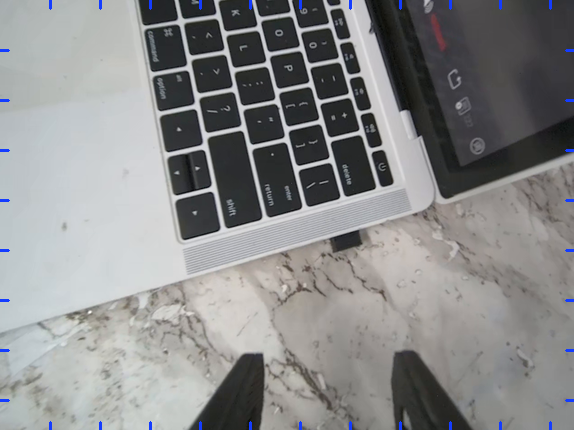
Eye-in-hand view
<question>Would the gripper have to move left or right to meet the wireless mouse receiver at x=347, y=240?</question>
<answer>right</answer>
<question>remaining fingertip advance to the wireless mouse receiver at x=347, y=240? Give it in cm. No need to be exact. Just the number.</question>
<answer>5</answer>
